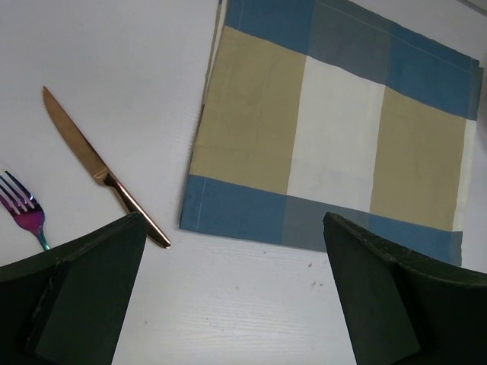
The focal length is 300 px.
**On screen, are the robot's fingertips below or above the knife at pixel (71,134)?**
below

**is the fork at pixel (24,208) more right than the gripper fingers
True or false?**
false

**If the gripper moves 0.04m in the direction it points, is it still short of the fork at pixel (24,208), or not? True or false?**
true

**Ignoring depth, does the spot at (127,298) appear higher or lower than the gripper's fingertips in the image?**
lower

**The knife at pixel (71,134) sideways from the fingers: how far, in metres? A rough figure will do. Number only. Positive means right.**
-0.18

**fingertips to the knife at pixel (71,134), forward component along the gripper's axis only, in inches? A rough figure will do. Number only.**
6

